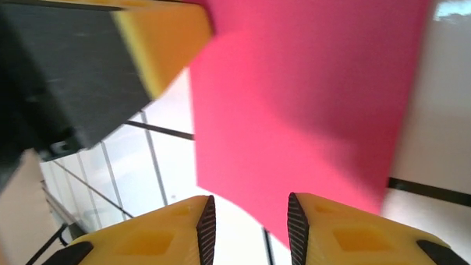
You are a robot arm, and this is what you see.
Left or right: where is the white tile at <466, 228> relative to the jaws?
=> right
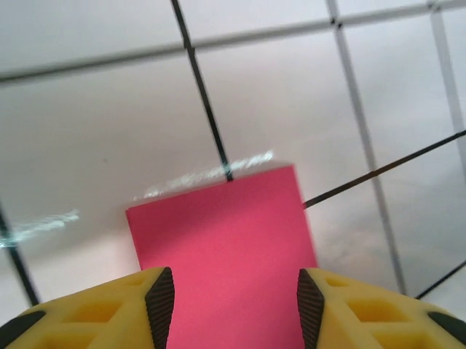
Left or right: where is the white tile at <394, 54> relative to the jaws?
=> right
